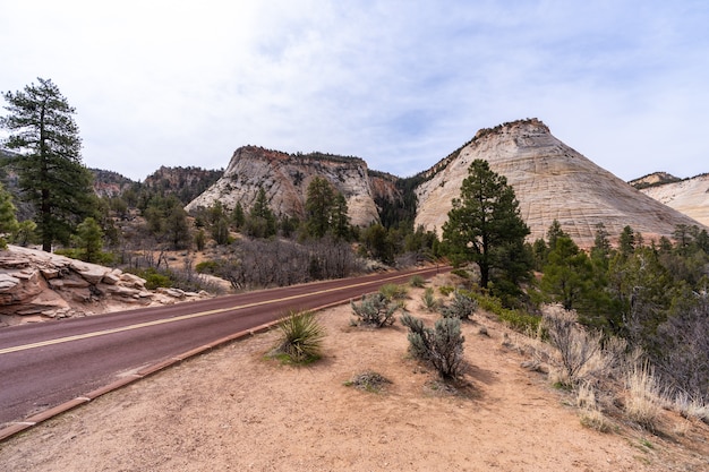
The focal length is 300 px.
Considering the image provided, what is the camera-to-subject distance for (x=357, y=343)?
7.04 meters

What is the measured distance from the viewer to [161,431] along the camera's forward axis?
3.47m

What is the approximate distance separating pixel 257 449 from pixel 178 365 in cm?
300

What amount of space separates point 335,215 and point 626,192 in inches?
2449

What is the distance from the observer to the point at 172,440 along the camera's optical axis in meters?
3.32

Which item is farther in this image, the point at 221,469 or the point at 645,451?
the point at 645,451

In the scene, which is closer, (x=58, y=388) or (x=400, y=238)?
(x=58, y=388)

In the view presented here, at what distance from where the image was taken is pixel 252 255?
21.4 m

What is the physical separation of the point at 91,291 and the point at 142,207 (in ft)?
231

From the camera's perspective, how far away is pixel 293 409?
4.09 meters

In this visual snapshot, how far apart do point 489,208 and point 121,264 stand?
78.6ft

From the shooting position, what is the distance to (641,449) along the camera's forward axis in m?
3.49

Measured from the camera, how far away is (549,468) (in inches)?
121

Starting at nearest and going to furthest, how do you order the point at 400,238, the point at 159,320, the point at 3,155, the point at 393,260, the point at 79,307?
the point at 159,320 → the point at 79,307 → the point at 3,155 → the point at 393,260 → the point at 400,238

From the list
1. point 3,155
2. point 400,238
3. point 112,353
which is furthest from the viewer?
point 400,238

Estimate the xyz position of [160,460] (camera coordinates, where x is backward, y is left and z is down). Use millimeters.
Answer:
(-3008, 1934, 2233)

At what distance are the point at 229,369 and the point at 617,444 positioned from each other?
556 cm

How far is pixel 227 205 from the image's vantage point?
77062mm

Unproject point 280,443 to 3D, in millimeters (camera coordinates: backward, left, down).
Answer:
(-3336, 819, 2289)

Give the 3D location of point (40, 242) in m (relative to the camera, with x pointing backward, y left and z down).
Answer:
(-18.36, 19.10, 0.41)

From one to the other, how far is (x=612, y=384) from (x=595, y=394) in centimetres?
142

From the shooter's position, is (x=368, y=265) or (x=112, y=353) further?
(x=368, y=265)

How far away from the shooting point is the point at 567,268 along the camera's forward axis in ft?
55.1
